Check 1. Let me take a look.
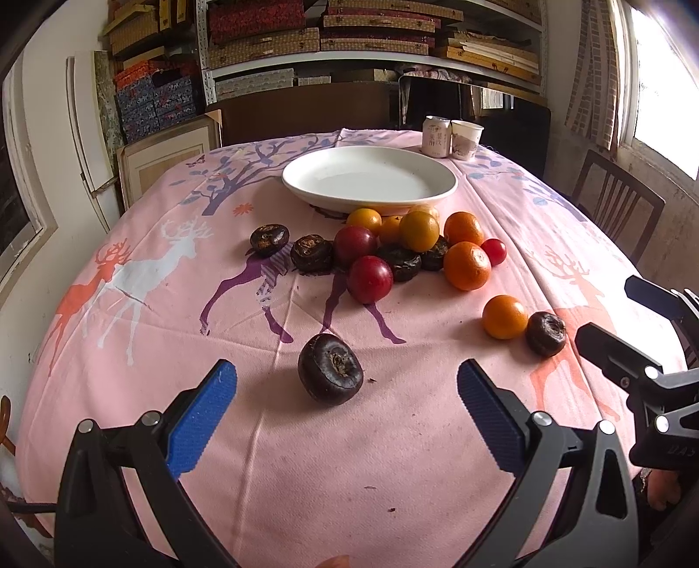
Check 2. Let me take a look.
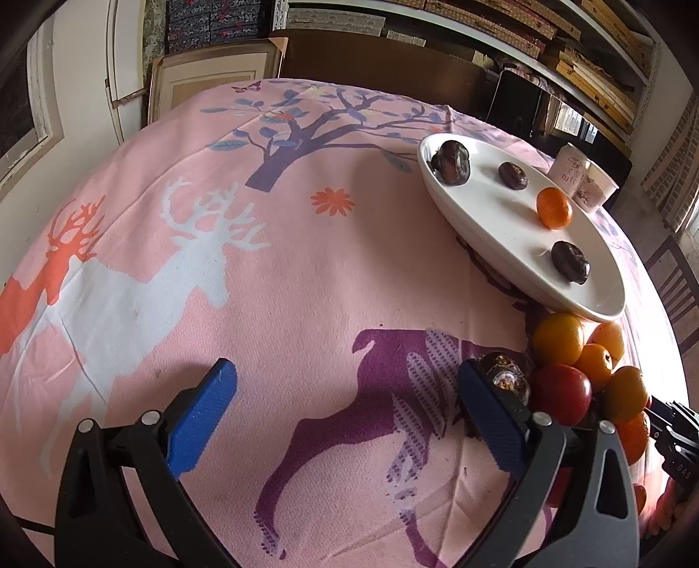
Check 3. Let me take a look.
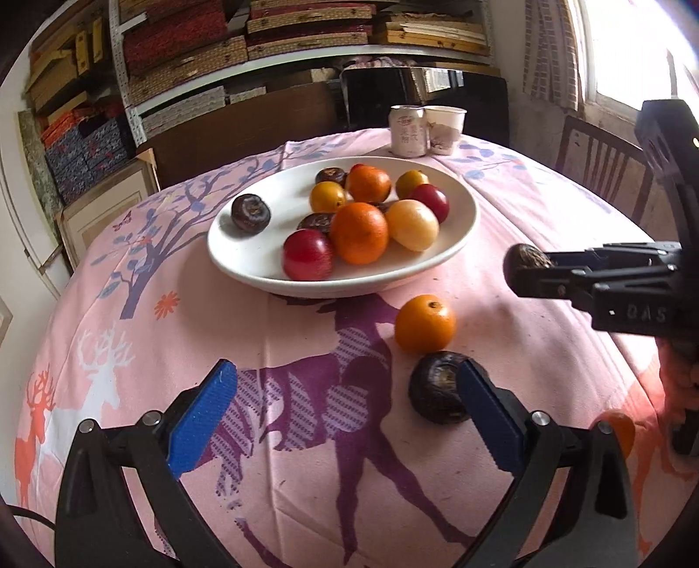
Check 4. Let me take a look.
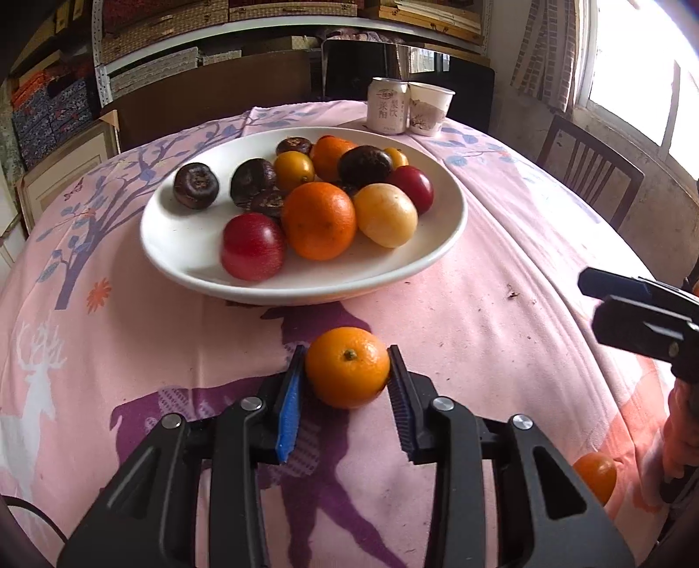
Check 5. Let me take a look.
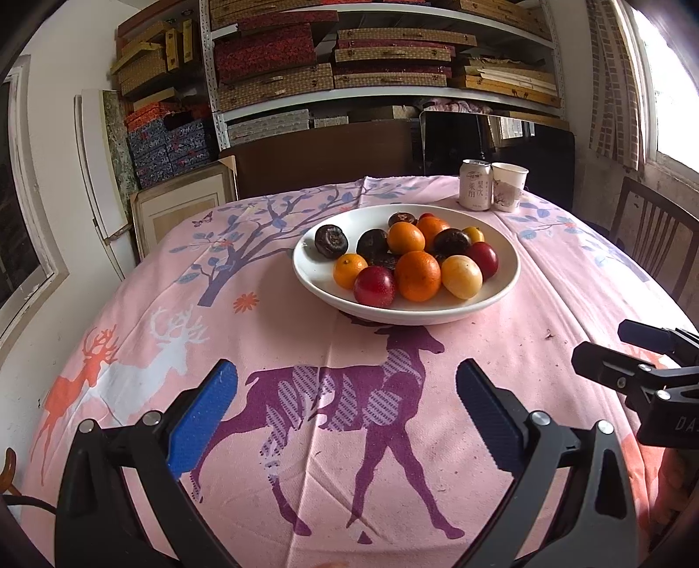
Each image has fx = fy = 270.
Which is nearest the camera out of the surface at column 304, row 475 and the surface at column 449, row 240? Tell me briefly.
The surface at column 304, row 475, I think.
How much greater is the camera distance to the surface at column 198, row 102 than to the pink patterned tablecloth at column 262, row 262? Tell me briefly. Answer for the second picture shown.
Around 0.159 metres deeper.
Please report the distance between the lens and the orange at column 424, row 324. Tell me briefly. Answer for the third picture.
Around 0.134 metres.
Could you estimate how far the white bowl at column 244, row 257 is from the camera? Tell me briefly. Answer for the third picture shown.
Close to 0.231 metres.
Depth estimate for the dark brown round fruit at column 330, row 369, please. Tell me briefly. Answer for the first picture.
Its depth is about 0.151 metres.
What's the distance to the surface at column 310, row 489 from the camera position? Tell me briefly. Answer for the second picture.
Roughly 0.086 metres from the viewpoint.
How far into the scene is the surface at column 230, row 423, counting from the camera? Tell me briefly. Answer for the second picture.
The camera is 0.097 metres from the surface at column 230, row 423.
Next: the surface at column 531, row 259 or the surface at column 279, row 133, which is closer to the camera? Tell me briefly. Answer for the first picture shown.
It looks like the surface at column 531, row 259 is nearer.
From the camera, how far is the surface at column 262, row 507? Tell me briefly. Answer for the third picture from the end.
The depth is 0.097 metres.
